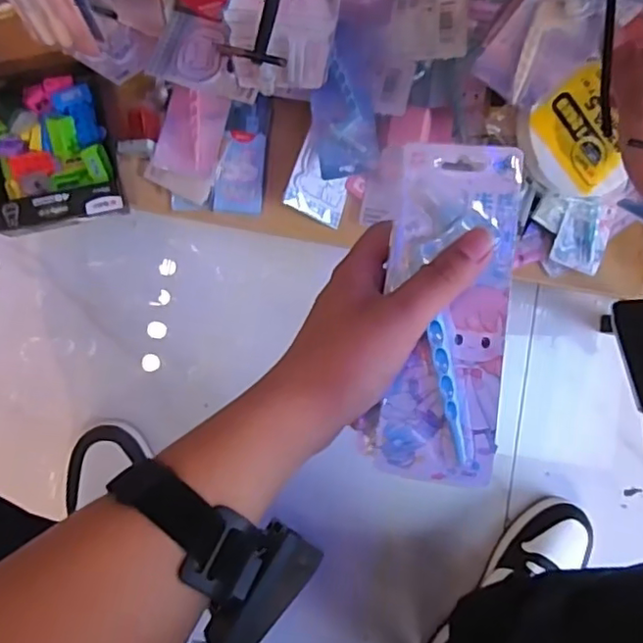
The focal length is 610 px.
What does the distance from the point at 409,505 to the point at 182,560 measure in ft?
1.85

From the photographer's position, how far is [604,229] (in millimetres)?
692

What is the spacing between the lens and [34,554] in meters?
0.26

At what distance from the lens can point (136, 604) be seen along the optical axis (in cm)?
25.6

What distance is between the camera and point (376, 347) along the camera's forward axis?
0.30m

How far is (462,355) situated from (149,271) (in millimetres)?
546

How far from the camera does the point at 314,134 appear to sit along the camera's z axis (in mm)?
632

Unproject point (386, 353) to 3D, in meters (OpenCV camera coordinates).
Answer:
(0.033, 0.016, 0.307)

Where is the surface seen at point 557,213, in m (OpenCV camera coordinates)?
(0.270, -0.125, 0.684)

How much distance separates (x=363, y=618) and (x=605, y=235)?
0.55 metres

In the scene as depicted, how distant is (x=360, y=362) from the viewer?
0.993ft

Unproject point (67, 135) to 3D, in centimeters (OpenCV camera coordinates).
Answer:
(-26.3, -19.3, 62.5)

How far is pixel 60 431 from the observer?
0.75 metres

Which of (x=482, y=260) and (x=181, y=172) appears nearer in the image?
(x=482, y=260)

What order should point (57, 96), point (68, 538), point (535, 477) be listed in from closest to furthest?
1. point (68, 538)
2. point (57, 96)
3. point (535, 477)

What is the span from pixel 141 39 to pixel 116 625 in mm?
577

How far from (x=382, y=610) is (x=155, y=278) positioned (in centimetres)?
51.4

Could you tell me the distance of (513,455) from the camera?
0.83 m

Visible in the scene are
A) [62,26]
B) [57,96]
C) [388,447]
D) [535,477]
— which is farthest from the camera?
[535,477]

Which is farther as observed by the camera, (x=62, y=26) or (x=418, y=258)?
(x=62, y=26)

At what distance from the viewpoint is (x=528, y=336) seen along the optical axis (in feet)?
2.74

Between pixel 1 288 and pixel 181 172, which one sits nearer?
pixel 181 172

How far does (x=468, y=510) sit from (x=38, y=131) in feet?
2.26
